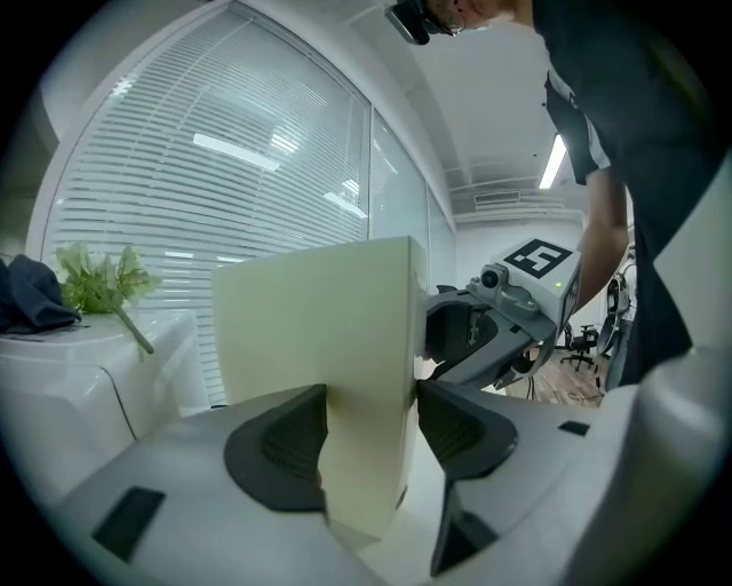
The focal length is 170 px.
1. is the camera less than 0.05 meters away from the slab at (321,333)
no
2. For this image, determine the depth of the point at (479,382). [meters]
The depth is 0.104 meters.
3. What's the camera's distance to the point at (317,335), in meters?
Roughly 0.090 meters.
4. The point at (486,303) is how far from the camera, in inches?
Roughly 6.2 inches from the viewpoint.
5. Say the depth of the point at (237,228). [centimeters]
Roughly 38.7 centimeters from the viewpoint.
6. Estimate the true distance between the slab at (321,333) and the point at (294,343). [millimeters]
They're about 20 millimeters apart.
